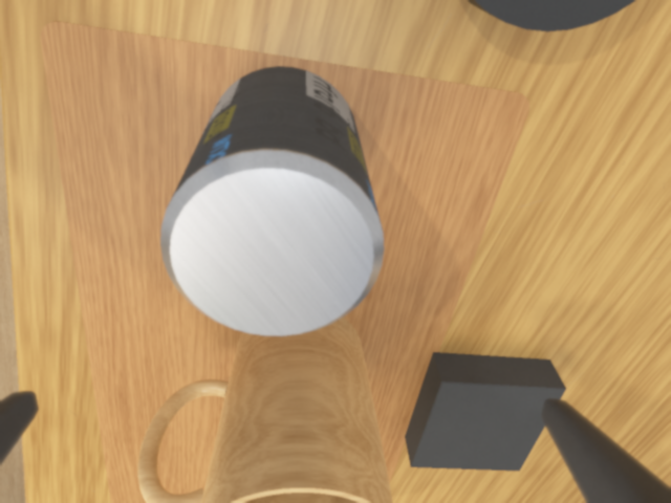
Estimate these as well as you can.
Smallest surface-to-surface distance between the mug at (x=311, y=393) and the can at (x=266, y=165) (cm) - 6.8 cm
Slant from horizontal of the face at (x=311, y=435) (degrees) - 88°
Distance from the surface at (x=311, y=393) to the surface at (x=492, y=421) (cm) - 15.9 cm
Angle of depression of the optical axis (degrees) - 56°
